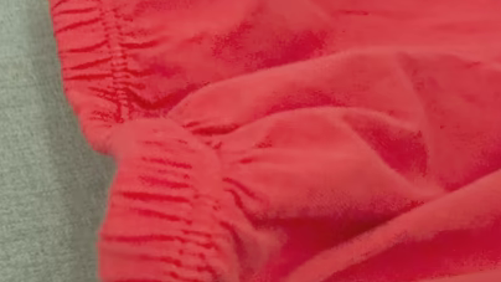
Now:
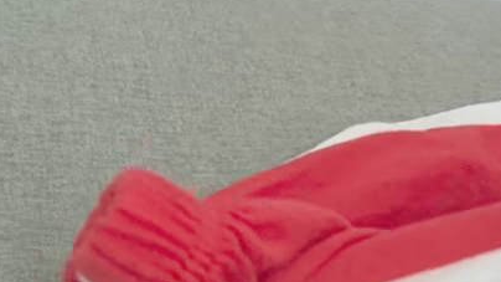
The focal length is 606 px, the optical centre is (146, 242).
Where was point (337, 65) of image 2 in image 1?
out of view
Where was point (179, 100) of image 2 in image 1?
out of view
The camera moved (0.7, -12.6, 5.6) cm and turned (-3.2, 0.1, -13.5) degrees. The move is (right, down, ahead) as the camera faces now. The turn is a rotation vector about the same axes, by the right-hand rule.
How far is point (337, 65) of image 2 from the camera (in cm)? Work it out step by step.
Match in image 1: out of view, so can't triangulate
Estimated depth ≈ 22.8 cm
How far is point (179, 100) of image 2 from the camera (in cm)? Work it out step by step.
Match in image 1: out of view, so can't triangulate
Estimated depth ≈ 19.7 cm
